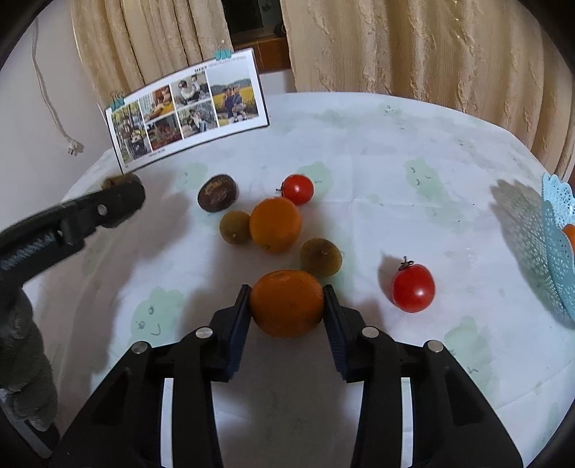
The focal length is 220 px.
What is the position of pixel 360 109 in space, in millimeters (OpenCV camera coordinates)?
(134, -223, 330)

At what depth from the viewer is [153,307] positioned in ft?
0.465

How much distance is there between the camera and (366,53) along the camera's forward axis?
0.373m

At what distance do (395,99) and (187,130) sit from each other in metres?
0.381

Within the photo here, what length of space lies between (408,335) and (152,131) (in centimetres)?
43.2

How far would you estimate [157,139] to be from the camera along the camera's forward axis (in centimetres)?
31.0

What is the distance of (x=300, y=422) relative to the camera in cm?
8.6

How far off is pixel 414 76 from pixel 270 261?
595 millimetres

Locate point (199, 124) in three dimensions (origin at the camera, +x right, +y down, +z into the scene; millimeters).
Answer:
(-140, -182, 312)

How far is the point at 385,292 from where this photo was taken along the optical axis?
0.127m

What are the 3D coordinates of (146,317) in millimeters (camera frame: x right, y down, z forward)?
(-107, 63, 137)

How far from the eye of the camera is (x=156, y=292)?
0.151m

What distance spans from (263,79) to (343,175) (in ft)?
1.957

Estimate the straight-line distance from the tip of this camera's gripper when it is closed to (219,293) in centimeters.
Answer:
4.9

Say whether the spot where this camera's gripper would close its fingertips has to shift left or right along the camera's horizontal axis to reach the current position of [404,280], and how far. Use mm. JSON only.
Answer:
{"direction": "right", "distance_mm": 66}

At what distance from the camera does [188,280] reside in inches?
6.10

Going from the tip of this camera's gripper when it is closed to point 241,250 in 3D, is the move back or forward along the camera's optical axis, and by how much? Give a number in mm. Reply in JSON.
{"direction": "forward", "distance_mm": 38}

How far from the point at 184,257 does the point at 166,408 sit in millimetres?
120

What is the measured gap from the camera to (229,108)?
0.306m

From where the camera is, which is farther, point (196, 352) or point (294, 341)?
point (294, 341)

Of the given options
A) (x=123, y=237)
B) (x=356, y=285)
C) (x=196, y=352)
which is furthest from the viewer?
(x=123, y=237)

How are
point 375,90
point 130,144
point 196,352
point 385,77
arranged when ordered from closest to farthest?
point 196,352 → point 130,144 → point 375,90 → point 385,77

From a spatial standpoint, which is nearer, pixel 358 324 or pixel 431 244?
pixel 358 324

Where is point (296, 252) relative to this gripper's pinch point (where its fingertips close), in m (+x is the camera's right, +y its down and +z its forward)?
(0.007, -0.024, 0.030)

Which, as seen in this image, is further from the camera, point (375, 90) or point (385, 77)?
point (385, 77)

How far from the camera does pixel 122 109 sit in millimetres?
266

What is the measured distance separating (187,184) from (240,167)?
0.069 m
